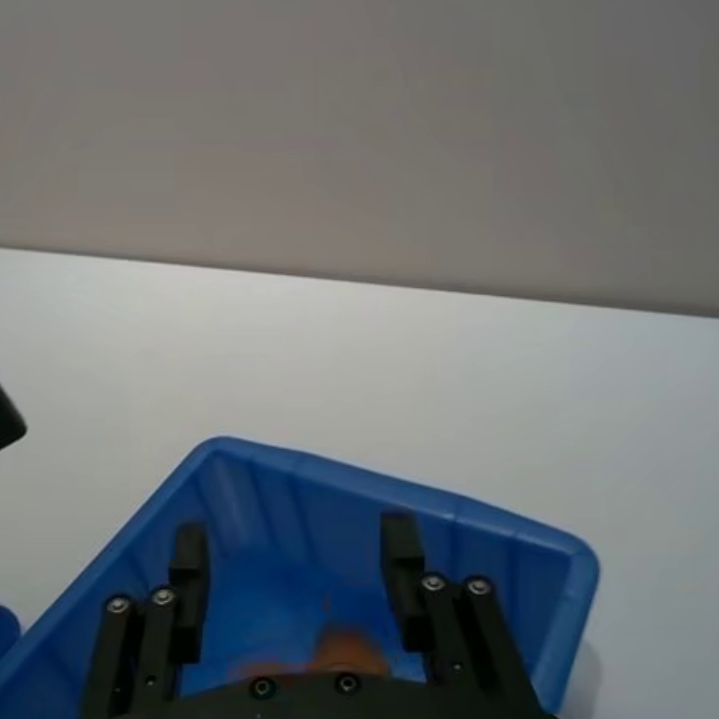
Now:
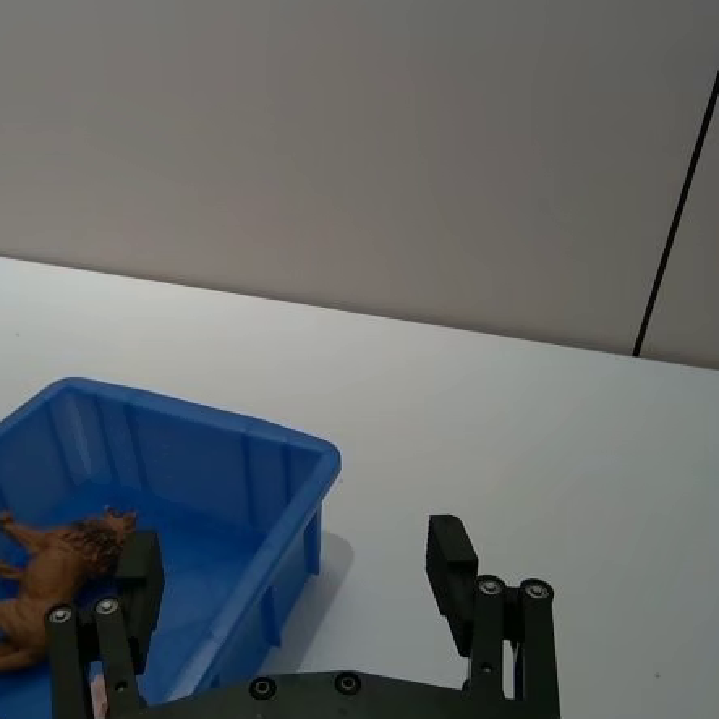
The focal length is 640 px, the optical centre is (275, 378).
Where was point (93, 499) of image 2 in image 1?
[254, 577]
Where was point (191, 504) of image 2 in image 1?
[376, 588]
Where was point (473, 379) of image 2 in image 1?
out of view
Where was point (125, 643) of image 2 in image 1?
on the gripper
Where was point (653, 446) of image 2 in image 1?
out of view
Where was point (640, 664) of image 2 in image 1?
out of view
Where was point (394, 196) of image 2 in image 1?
[596, 155]
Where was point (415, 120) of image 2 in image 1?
[631, 50]
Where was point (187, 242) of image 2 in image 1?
[327, 230]
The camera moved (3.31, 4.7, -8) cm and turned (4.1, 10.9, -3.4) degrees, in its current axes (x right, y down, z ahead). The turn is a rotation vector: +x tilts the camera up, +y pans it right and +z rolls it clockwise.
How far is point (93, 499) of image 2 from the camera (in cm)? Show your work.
Match in image 1: (254, 577)
Lens distortion: small
Without the rotation = (254, 577) rotated by (-4.1, -10.9, 3.4) degrees = (114, 629)
Shift in y = 629 - 499 = 130 px
Pixels from centre = 629 - 378 = 251 px
Depth = (focal length * move down - pixels from centre * move ahead) / shift = (640 * 4.7 - 251 * (-8)) / 130 = (3008 - (-2008)) / 130 = 5016 / 130 = 38.6 cm
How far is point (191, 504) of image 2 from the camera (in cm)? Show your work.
Match in image 1: (376, 588)
Lens distortion: small
Without the rotation = (376, 588) rotated by (-4.1, -10.9, 3.4) degrees = (240, 640)
Shift in y = 640 - 504 = 136 px
Pixels from centre = 640 - 378 = 262 px
Depth = (focal length * move down - pixels from centre * move ahead) / shift = (640 * 4.7 - 262 * (-8)) / 136 = (3008 - (-2096)) / 136 = 5104 / 136 = 37.5 cm
